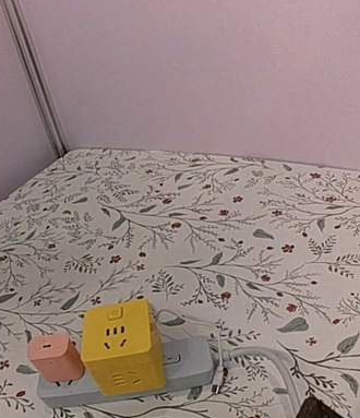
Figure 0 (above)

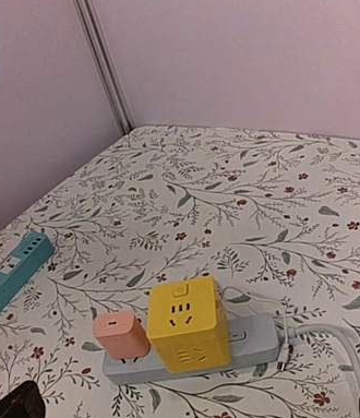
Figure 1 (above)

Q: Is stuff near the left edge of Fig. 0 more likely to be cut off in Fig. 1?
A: No.
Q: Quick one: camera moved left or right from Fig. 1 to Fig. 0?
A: Right.
